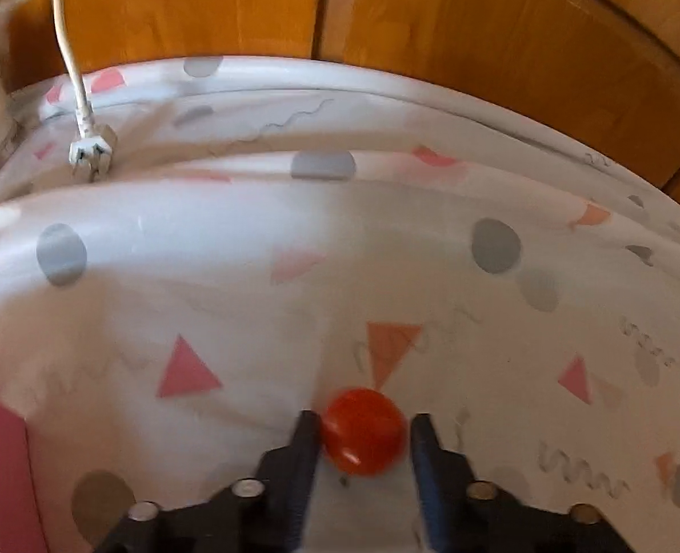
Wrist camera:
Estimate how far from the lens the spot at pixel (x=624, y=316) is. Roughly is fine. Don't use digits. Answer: eighteen centimetres
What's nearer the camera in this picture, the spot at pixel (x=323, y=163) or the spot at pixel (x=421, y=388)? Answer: the spot at pixel (x=421, y=388)
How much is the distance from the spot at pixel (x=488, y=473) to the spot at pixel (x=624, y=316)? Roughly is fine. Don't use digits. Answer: fifteen centimetres
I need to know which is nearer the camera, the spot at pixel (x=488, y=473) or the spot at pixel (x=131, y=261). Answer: the spot at pixel (x=488, y=473)
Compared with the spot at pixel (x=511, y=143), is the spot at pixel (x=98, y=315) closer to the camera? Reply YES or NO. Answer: YES
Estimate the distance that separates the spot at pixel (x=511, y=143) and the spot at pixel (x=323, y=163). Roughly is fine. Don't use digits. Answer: sixteen centimetres
